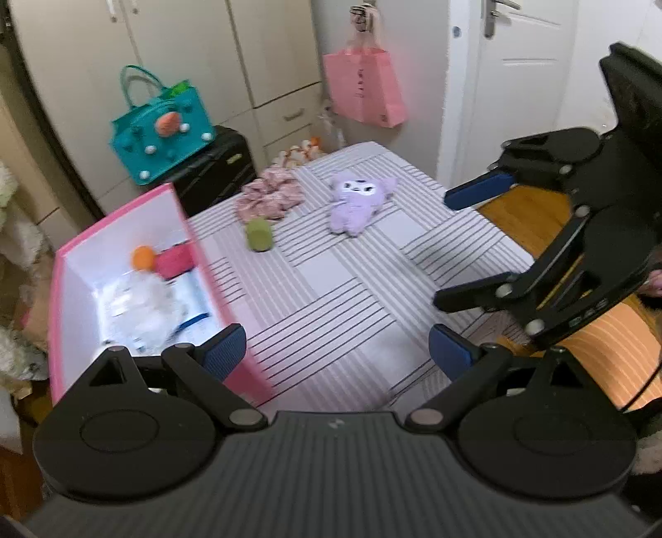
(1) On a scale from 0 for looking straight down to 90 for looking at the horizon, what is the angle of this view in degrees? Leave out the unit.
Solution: 38
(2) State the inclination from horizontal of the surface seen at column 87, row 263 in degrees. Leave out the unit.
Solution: 90
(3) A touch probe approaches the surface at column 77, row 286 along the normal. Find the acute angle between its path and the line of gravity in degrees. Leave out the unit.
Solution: 89
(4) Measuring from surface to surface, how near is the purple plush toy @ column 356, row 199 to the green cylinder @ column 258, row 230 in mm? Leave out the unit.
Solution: 78
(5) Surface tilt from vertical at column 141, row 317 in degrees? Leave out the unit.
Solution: 56
